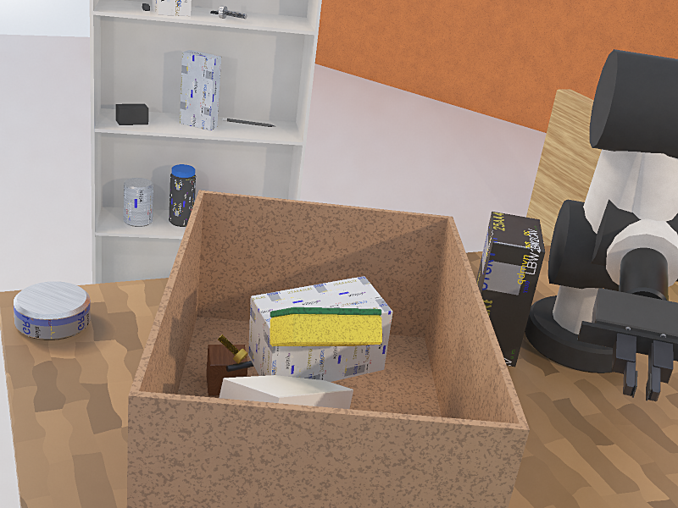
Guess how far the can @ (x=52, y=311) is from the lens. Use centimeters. It's roughly 94.2 cm from the lens.
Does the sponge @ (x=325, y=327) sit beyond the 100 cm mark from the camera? no
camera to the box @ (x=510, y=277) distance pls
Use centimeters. That's 97.0 cm.
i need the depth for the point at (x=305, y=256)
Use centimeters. I'd estimate 99.7 cm.
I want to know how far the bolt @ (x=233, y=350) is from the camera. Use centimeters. It's 86.9 cm away.
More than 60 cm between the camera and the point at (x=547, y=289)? yes
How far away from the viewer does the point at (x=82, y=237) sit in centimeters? Estimated at 265.5 cm.
